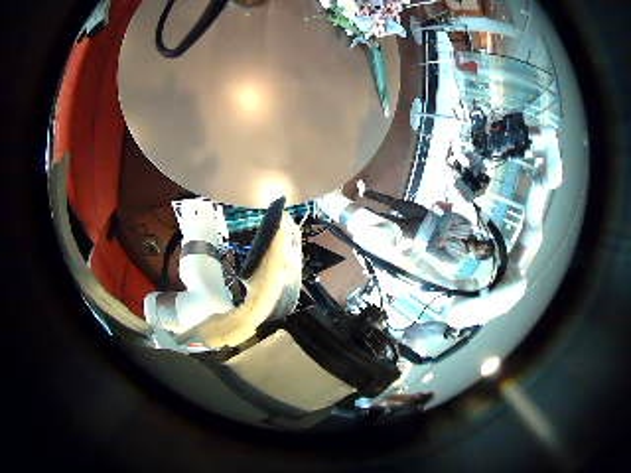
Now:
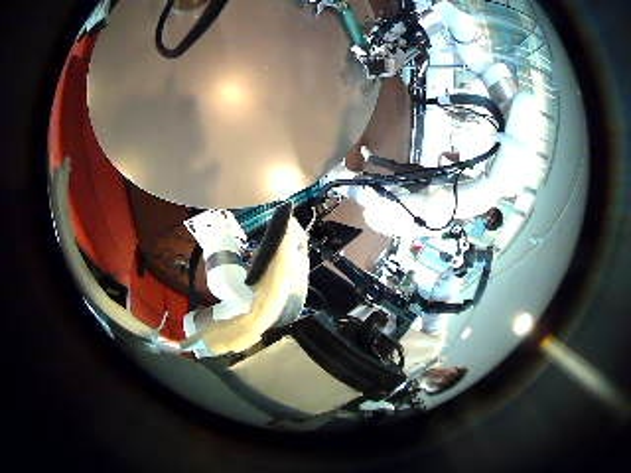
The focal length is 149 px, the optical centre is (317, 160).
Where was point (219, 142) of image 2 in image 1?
[234, 136]
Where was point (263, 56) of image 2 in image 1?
[295, 71]
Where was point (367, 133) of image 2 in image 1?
[369, 167]
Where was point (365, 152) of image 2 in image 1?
[362, 186]
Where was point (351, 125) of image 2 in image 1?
[357, 154]
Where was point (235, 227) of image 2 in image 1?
[221, 222]
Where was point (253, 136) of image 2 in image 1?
[266, 140]
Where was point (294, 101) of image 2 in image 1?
[311, 119]
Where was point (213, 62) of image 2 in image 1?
[251, 62]
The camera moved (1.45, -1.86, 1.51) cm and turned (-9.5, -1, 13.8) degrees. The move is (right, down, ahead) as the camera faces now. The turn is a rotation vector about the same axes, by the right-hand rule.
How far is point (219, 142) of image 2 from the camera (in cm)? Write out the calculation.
Same point in image 1: (234, 136)
Lens distortion: too large to triangulate
Estimated depth ≈ 26.3 cm
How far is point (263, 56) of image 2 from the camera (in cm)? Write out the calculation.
Same point in image 1: (295, 71)
Lens distortion: too large to triangulate
Estimated depth ≈ 26.5 cm
